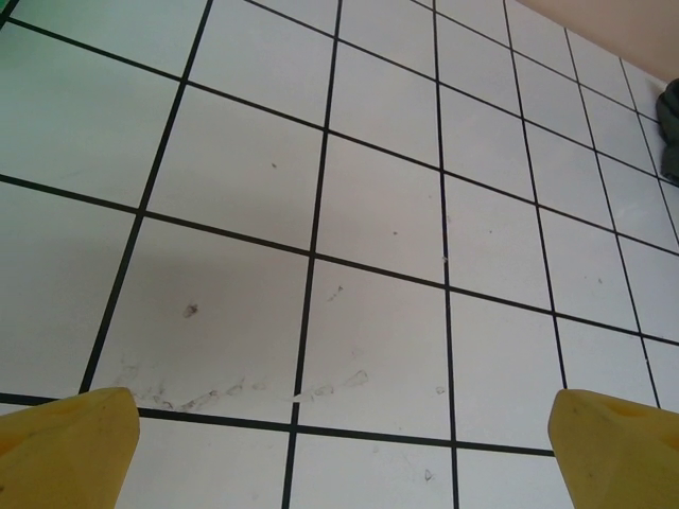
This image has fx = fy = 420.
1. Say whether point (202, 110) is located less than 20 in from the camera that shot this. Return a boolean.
true
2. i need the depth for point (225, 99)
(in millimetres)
approx. 277 mm
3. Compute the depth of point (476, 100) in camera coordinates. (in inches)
approx. 15.3 in
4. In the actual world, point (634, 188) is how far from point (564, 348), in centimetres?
approx. 24.3 cm
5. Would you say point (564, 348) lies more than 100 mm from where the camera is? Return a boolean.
true
